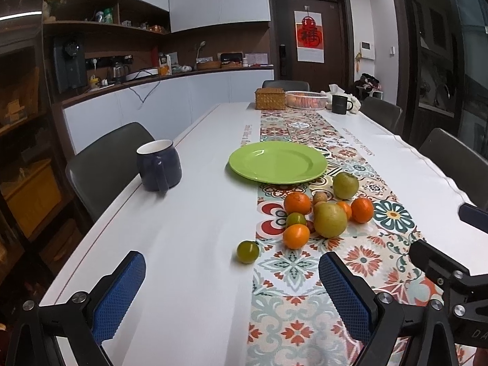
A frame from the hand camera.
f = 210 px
Distance (the green plate at (277,162), the small green fruit at (247,251)) (centimetres): 28.3
farther target (the wicker box, the navy mug at (158,165)): wicker box
the small green fruit at (247,251) width, estimated (centimetres): 2.9
the patterned runner vs the small green fruit at (247,251) nearer camera: patterned runner
the green apple camera depth (centimetres): 32.4
dist the black mug at (340,103) to the wicker box at (269,98) (centimetres): 37.4
direct distance the green apple at (345,185)–the navy mug at (158,165) (centimetres): 33.2
depth to the large yellow-green pear-like fruit at (330,220) (centimetres): 25.7
